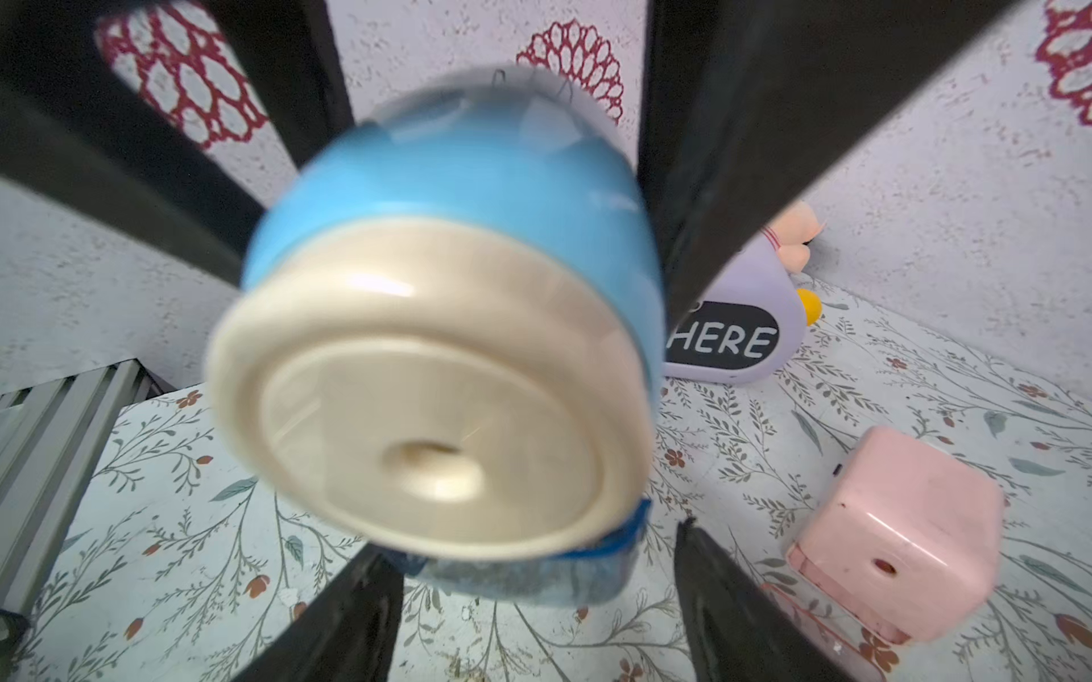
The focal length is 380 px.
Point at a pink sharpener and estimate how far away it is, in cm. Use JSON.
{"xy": [896, 548], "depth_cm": 15.7}
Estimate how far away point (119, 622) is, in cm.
20.2
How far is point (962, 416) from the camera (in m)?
0.303
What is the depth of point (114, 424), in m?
0.307
